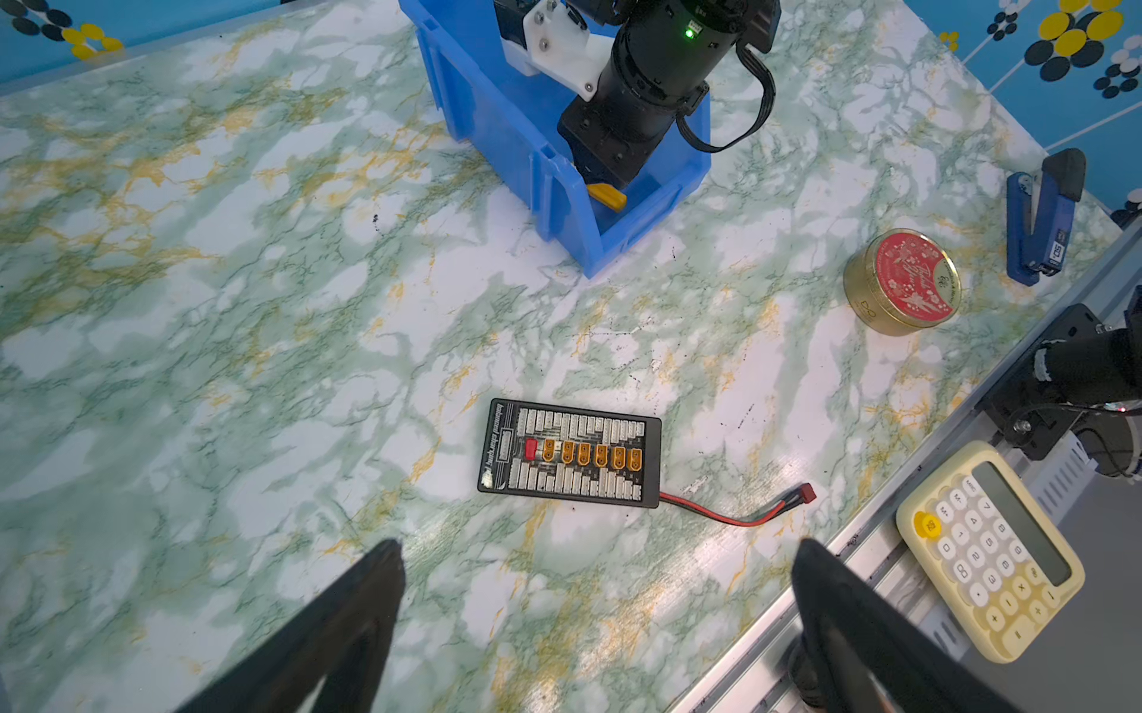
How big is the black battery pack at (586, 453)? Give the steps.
Physical size ≈ 14.3 cm
Opposite edges: (483, 444), (659, 461)
Size in pixels = √((659 - 483)² + (461 - 444)²) = 177 px
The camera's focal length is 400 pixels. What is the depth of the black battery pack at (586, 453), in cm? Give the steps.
Distance from the camera = focal length · physical size / size in pixels = 400 · 14.3 / 177 = 32.3 cm
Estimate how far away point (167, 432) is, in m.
0.30
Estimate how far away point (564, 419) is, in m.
0.33
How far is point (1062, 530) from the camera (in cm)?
38.3
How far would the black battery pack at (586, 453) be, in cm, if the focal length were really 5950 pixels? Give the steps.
Distance from the camera = focal length · physical size / size in pixels = 5950 · 14.3 / 177 = 480.7 cm
